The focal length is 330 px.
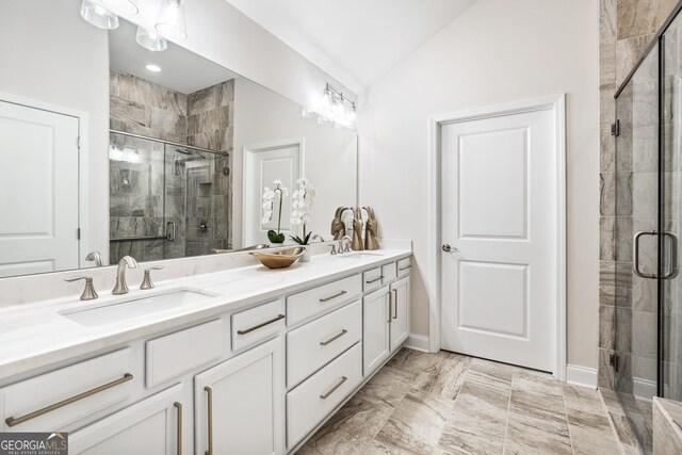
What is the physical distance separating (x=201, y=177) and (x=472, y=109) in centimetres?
206

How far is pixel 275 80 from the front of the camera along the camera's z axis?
2.25 metres

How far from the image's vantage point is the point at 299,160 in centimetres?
242

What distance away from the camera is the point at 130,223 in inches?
57.8

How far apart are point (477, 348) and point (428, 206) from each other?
123 centimetres

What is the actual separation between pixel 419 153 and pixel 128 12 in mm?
2121

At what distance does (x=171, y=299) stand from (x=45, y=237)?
497mm

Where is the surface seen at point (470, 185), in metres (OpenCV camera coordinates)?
(1.05, -0.34, 2.67)

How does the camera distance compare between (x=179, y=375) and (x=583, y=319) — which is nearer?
(x=179, y=375)

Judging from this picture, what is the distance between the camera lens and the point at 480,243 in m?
2.64

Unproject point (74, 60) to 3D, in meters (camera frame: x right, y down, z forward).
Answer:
(-1.04, -0.65, 1.29)

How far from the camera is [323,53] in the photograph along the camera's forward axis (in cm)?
260

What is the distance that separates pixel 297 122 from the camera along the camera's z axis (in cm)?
244

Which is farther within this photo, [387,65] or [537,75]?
[387,65]

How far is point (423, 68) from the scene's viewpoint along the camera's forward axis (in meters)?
2.79

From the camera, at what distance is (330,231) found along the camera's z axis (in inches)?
110

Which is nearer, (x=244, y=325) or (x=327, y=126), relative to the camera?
(x=244, y=325)

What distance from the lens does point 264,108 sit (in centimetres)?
214

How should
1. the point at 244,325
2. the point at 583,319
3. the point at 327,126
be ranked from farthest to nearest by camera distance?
the point at 327,126 > the point at 583,319 > the point at 244,325

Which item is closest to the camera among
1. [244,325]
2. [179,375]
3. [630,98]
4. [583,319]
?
[179,375]

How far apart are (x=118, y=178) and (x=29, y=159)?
30 centimetres

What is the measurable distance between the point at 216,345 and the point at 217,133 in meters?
1.21

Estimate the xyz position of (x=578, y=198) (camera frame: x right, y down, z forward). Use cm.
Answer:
(161, -20, 224)
